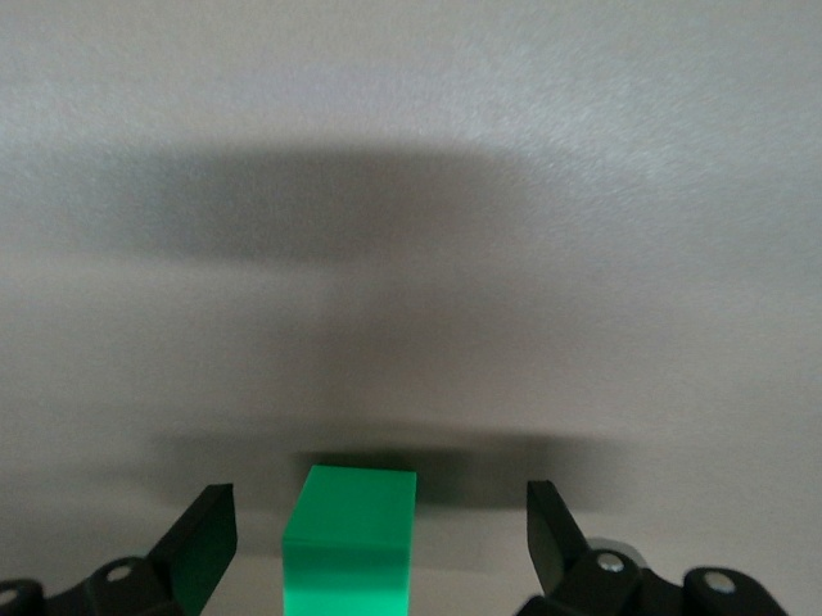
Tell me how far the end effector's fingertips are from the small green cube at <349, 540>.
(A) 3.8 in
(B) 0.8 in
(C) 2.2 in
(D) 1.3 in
D
